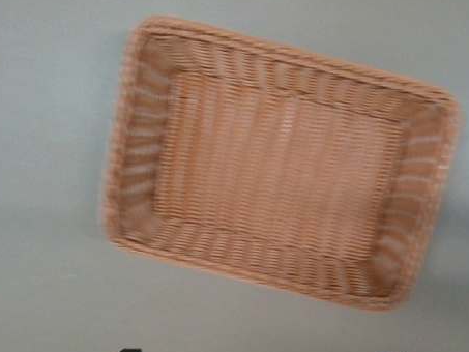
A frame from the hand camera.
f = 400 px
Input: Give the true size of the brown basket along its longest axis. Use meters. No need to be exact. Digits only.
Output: 0.34
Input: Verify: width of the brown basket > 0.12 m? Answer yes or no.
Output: yes
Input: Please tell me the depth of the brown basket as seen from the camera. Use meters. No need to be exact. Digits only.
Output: 0.47
